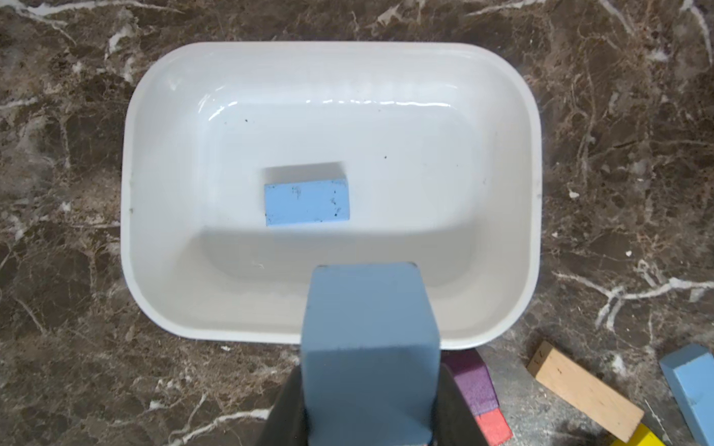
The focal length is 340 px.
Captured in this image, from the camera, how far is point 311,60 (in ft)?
0.66

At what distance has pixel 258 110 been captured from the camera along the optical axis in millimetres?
260

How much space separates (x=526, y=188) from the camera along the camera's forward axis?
19.5 centimetres

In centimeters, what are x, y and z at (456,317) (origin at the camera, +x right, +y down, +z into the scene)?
(6.3, 5.5, 21.8)

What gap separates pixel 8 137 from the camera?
11.07 inches

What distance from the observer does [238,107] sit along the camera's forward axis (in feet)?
0.85

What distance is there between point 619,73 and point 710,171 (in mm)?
95

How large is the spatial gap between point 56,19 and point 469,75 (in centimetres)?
32.9

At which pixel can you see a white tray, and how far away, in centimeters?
(517, 108), 19.3 centimeters

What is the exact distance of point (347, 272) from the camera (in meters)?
0.10

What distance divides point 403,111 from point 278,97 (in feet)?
0.31

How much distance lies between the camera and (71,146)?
27.7 cm

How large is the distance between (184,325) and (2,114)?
244 mm

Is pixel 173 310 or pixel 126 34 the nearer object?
pixel 173 310

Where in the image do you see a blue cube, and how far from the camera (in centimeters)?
(367,335), 7.6 centimeters

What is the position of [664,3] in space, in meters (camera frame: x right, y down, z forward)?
(0.233, -0.155, 0.235)

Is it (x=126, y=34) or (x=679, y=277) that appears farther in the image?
(x=126, y=34)

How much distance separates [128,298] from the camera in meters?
0.28
